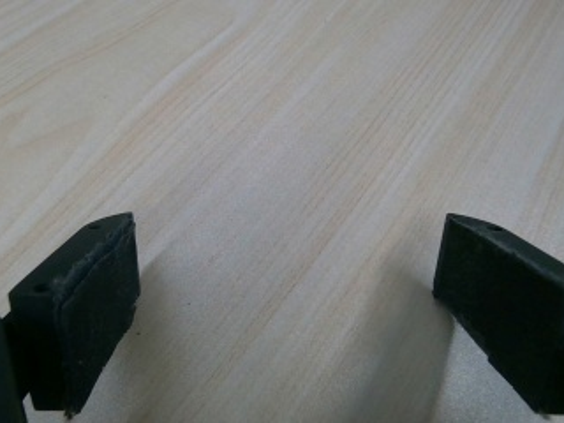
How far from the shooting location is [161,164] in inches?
4.81

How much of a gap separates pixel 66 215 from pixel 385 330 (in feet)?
0.32

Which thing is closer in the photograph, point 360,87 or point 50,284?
point 50,284

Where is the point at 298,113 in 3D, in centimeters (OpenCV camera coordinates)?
(0.6, -3.4, 13.6)

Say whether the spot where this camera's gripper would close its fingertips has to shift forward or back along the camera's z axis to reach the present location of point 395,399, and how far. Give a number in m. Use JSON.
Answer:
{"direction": "back", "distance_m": 0.018}

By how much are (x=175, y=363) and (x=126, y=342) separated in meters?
0.01

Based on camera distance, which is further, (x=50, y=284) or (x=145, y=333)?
(x=145, y=333)

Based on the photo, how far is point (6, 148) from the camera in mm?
121

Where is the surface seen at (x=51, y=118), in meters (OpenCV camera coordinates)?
(-0.080, -0.032, 0.128)

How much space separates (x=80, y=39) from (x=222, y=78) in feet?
0.20

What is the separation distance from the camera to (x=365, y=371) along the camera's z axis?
98 mm

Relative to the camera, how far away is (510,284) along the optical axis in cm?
7.5

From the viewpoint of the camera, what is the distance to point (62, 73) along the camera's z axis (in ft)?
0.45

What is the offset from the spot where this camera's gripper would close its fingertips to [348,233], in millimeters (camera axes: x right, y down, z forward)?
(18, -1, 1)

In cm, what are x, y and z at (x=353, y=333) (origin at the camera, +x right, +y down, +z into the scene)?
(1.9, 3.2, 10.2)

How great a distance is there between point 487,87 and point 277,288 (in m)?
0.11

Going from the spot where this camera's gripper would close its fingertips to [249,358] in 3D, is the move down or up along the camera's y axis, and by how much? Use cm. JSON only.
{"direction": "down", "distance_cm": 3.0}

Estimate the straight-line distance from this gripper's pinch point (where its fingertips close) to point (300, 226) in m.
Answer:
0.005

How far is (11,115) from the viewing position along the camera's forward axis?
0.417 feet

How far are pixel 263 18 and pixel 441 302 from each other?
0.13m

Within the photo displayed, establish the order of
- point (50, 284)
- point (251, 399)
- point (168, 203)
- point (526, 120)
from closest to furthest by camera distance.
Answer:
point (50, 284), point (251, 399), point (168, 203), point (526, 120)

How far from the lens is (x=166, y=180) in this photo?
0.12 metres

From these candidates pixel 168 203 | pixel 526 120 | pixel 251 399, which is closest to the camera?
pixel 251 399

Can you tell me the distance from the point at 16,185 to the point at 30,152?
0.043 feet

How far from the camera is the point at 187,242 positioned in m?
0.11

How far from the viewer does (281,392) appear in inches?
3.72
